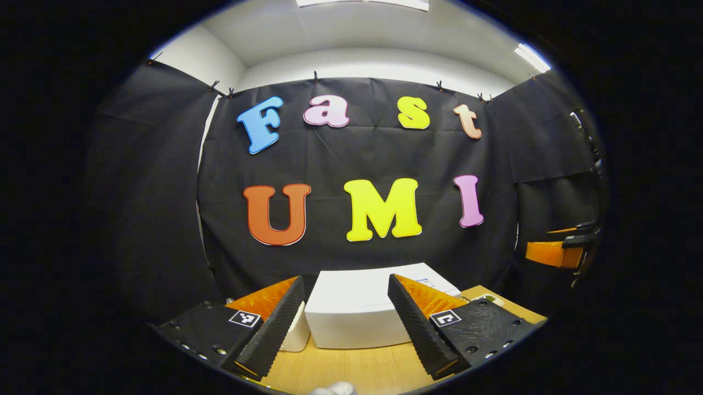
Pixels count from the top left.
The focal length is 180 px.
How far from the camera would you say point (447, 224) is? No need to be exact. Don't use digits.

seventy-two centimetres

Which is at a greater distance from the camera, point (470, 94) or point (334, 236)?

point (470, 94)

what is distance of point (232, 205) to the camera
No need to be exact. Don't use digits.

sixty-three centimetres

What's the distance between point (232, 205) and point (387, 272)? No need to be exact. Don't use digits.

sixty-eight centimetres

